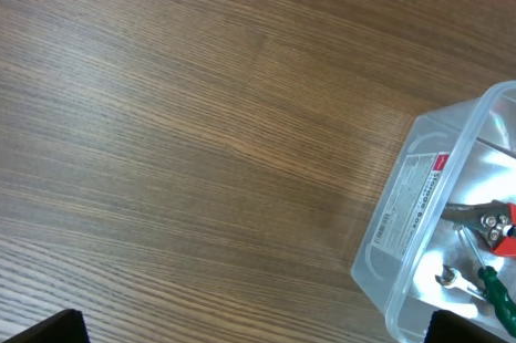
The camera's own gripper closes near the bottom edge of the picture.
Q1. How far does the hand need to go straight ahead to be even with the pliers @ (496, 219)? No need to be exact.
A1. 0.22 m.

Q2. The container @ (508, 147) — how far ahead of the fingertips along the approach axis? No need to be exact.
A2. 0.25 m.

Q3. Align with the pliers @ (496, 219): left or right?
A3. Right.

Q4. Which way, and how far, should the hand shift sideways to be centered on the container @ (508, 147)? No need to be exact.
A4. 0.23 m to the right.

